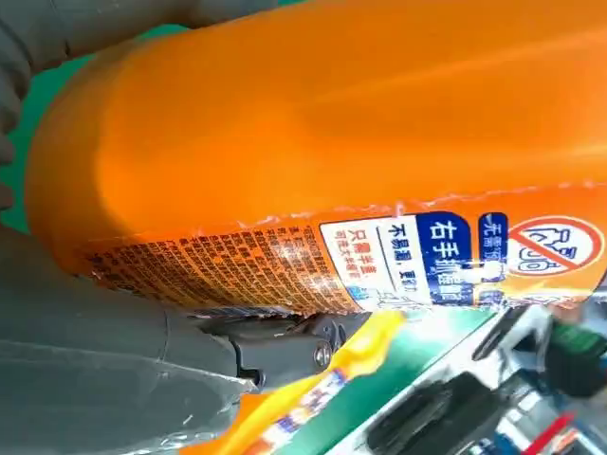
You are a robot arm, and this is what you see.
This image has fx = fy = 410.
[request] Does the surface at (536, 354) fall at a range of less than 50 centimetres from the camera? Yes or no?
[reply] no
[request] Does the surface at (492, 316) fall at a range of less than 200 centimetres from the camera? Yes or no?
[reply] yes
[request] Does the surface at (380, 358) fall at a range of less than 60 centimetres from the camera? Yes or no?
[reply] yes
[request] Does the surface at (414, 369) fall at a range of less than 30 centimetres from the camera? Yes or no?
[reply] no
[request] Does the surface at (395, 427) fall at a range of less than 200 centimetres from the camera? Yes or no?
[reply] yes
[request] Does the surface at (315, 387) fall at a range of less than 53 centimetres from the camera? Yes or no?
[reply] yes
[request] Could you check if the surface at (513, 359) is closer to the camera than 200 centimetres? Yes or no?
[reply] yes
